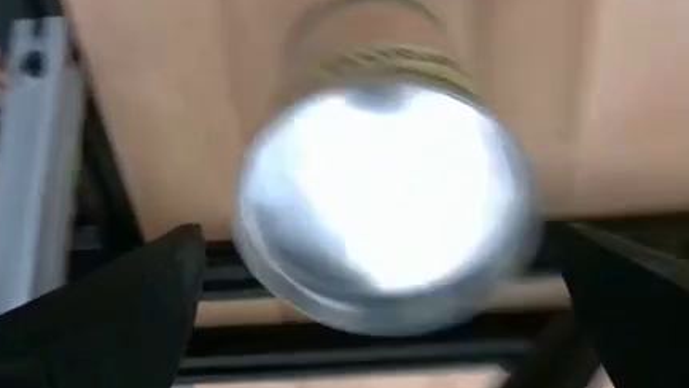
Robot, how far forward along the tool axis is the can from your fingertips? That'd be 0.8 centimetres.
